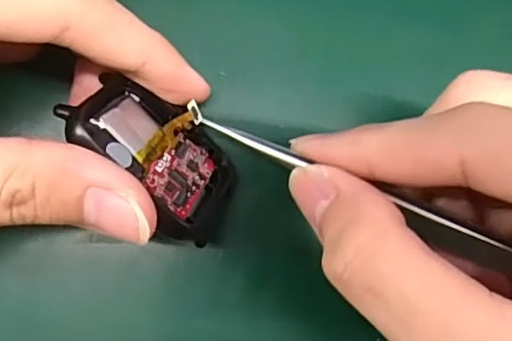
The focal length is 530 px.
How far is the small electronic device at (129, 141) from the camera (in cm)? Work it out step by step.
Edges: (59, 103), (202, 246)
True span: about 5.4 cm
Span in pixels = sqrt((202 - 59)^2 + (246 - 103)^2) = 202 px
Depth = focal length * true span / span in pixels = 530 * 5.4 / 202 = 14.2 cm
